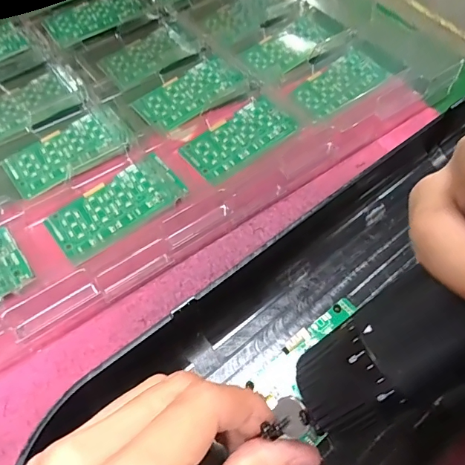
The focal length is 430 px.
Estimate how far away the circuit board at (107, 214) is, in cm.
30.3
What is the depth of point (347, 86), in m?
0.381
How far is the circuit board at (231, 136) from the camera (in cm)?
34.1
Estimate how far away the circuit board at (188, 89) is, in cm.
37.3
